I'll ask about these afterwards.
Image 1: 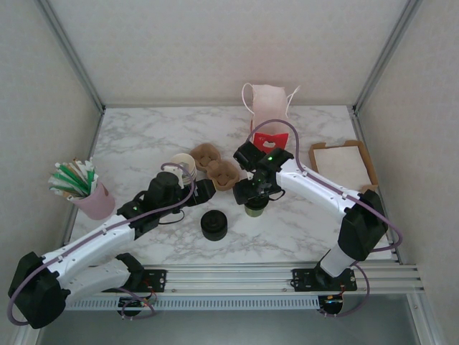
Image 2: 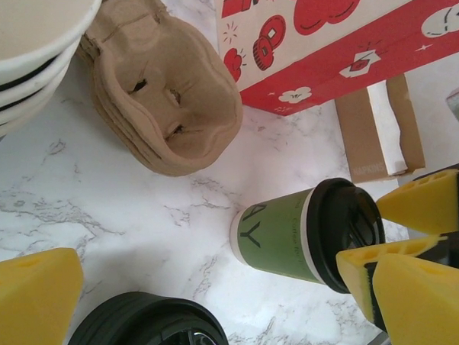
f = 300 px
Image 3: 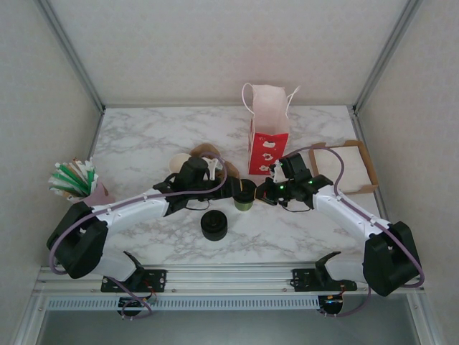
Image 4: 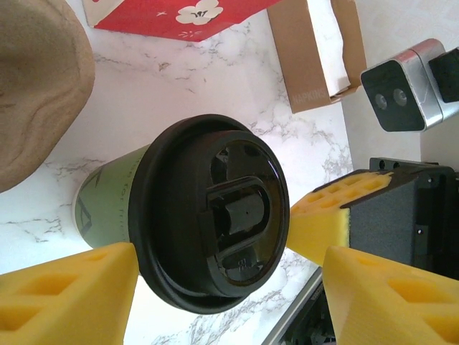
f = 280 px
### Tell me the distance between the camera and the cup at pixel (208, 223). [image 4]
Roughly 10 cm

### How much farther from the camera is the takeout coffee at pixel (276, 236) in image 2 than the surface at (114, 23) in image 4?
4 cm

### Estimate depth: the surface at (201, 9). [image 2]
Roughly 33 cm

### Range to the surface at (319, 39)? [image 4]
Roughly 45 cm

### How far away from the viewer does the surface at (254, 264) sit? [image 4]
Roughly 12 cm

